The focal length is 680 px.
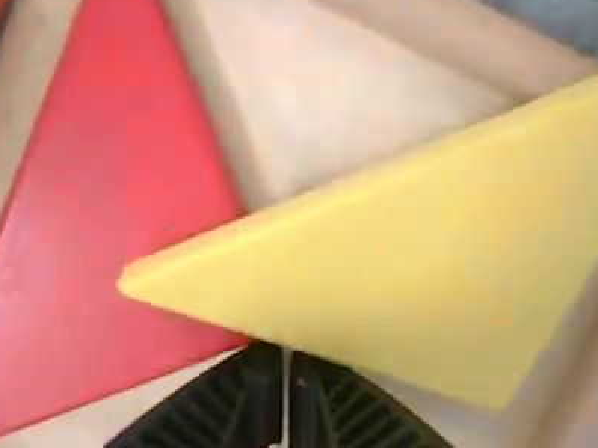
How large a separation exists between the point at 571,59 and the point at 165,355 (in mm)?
89

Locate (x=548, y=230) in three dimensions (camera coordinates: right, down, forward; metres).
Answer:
(0.043, 0.001, 0.117)

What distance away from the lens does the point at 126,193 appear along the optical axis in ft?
0.407

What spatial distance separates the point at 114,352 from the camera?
127mm

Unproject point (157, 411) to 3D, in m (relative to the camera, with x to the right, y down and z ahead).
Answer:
(-0.021, 0.028, 0.103)

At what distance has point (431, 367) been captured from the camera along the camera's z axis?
0.125 metres

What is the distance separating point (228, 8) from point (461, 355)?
0.075 metres

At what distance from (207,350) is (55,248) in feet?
0.109

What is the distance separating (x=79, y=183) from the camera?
0.406 feet

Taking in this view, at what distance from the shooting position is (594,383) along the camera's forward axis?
0.421 feet

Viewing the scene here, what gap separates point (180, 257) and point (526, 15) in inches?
2.92

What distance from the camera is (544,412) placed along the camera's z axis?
13.2cm

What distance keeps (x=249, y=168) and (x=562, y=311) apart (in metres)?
0.063

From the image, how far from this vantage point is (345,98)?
124 millimetres

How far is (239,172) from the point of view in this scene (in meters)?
0.127

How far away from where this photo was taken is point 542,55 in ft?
0.378

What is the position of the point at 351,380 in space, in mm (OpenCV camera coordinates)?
(9, 27, 117)

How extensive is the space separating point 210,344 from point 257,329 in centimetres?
1.2
